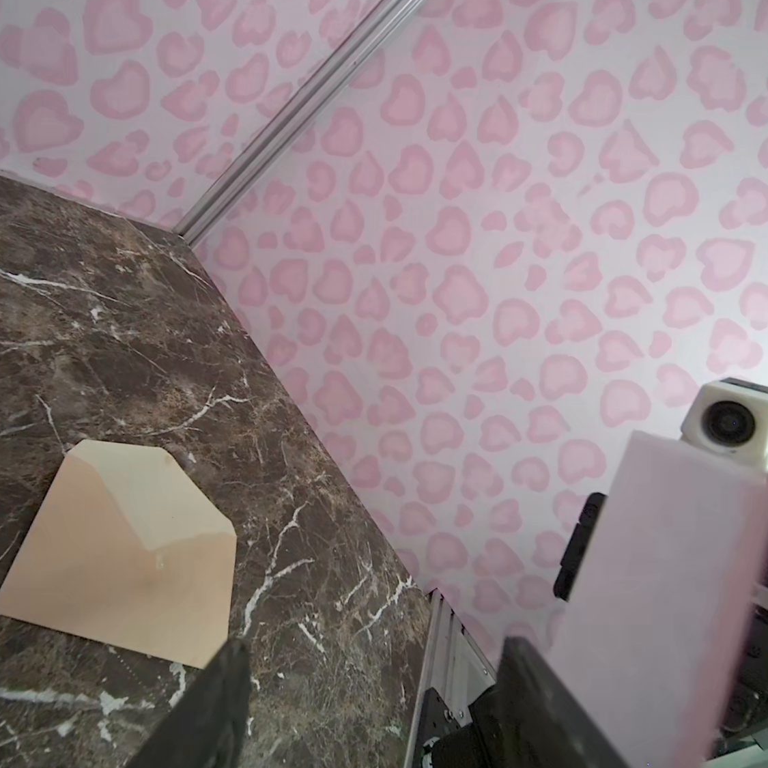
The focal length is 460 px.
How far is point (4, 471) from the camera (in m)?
0.309
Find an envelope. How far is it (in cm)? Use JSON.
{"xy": [124, 564], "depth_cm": 32.8}
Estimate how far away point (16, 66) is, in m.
0.442
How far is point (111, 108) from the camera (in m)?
0.542
